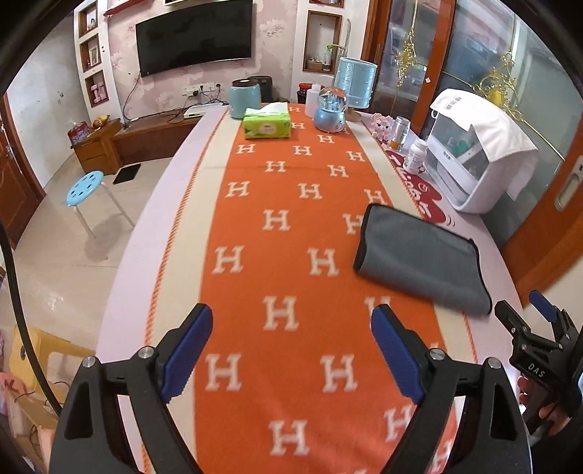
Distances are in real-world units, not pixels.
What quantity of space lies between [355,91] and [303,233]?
612 millimetres

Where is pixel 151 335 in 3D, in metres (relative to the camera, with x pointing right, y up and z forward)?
(-0.199, -0.138, 0.252)

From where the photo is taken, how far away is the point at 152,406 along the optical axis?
0.137 feet

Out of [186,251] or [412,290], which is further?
[186,251]

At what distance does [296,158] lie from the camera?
1.780ft

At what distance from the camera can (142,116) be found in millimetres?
1778

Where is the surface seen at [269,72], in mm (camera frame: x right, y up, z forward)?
(-198, 1517, 1668)

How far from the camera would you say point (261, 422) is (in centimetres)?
19.9

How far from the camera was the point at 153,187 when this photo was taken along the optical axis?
157.6cm

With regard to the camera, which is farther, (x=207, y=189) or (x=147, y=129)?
(x=147, y=129)

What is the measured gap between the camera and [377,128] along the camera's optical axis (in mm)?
668

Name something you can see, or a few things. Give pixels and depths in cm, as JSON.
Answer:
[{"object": "tissue box", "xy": [267, 125], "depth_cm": 57.0}, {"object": "snow globe", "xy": [329, 110], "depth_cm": 61.7}, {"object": "desk", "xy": [159, 204], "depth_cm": 41.7}, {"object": "grey towel", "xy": [423, 258], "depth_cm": 35.6}]

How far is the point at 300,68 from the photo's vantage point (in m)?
1.58

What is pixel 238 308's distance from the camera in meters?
0.30

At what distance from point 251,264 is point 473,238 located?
52.6 cm

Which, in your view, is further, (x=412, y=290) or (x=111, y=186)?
(x=111, y=186)

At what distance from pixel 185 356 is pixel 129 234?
5.324ft

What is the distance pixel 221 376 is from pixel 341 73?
2.945 feet
